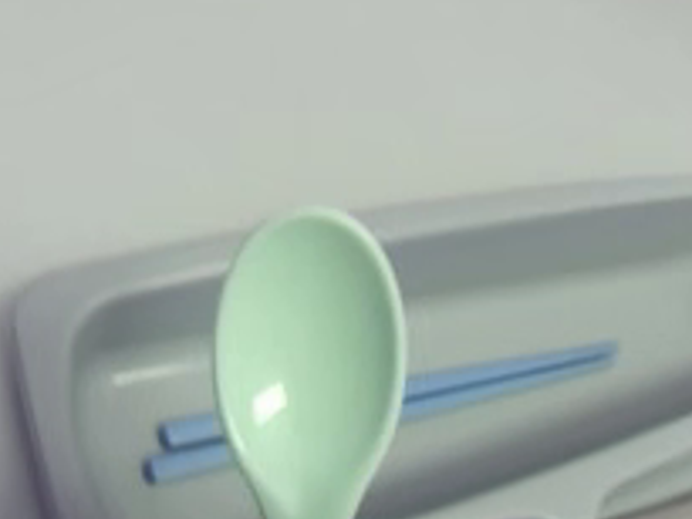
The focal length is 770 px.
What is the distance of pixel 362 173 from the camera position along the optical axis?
0.28 m

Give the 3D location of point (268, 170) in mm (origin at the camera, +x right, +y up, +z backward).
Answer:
(-27, 31, -266)

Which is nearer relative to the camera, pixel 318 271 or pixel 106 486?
pixel 318 271

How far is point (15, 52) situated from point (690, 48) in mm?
405

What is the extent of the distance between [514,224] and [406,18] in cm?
15.2

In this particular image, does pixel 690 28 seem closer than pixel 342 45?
No

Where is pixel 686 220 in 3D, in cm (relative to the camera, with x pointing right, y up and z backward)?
(13.6, 1.8, -28.8)

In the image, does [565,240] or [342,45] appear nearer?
[565,240]

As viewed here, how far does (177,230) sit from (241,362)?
148 mm

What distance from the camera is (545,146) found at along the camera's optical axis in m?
0.33

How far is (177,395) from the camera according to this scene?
0.685 feet

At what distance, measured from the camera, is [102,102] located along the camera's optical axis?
0.26m

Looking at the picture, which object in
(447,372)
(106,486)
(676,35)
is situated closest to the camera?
(106,486)

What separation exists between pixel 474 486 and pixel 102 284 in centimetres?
12.9

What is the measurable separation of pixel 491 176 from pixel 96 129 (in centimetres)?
15.5

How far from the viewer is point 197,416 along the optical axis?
0.675ft

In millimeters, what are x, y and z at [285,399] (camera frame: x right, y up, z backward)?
(-8, -18, -99)

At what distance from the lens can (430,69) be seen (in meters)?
0.33

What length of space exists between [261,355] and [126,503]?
0.367 ft

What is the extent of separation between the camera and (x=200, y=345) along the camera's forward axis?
0.21 m

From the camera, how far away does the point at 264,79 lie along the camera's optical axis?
288mm

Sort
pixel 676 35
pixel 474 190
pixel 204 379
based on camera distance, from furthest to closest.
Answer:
pixel 676 35 > pixel 474 190 > pixel 204 379

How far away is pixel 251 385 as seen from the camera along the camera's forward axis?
98mm
